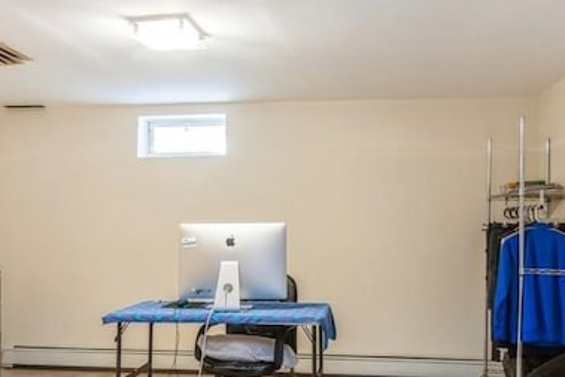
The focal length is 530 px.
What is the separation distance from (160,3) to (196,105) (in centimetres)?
218

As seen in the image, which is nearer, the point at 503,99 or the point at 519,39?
the point at 519,39

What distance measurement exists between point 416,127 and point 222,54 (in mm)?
1893

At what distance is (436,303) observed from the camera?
14.3 ft

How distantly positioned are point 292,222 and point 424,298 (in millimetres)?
1293

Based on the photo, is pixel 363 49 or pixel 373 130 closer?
pixel 363 49

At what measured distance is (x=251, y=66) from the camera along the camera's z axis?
3.64 meters

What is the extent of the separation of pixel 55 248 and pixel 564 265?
419cm

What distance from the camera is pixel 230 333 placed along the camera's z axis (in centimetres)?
380

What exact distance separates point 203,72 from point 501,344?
9.14ft

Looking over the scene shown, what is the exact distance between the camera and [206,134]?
4.88m

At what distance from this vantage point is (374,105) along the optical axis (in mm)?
4554

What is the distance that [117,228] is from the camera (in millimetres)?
4829

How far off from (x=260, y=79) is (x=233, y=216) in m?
1.29

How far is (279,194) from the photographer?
4627 millimetres

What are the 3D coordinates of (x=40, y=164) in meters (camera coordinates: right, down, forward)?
(-2.21, -0.21, 4.96)

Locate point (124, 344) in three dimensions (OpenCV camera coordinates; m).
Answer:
(-1.41, 1.41, 4.71)

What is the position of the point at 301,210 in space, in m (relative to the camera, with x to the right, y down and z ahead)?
(0.17, 0.20, 4.59)

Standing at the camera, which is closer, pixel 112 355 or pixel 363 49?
pixel 363 49

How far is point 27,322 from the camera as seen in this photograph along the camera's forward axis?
491cm

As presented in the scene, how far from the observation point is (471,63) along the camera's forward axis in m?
3.50
